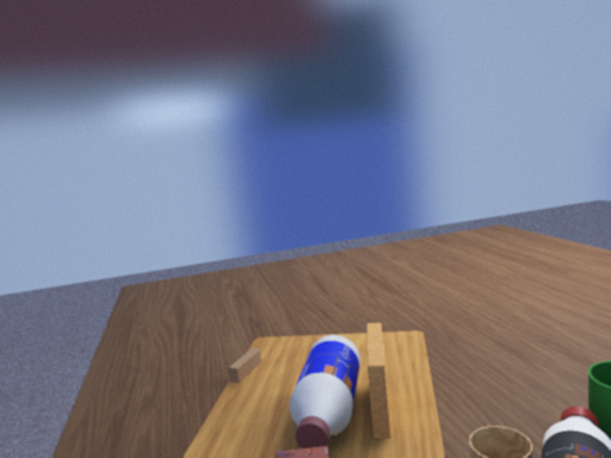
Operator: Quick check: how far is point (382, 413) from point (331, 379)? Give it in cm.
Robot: about 6 cm
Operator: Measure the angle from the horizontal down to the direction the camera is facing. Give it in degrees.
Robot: about 11 deg
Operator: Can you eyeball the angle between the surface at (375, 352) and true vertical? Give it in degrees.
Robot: about 90 deg
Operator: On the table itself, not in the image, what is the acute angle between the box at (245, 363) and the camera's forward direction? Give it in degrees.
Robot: about 25 deg
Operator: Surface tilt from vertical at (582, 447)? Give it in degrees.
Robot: about 82 deg
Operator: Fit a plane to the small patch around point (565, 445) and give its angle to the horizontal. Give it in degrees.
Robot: about 19 deg
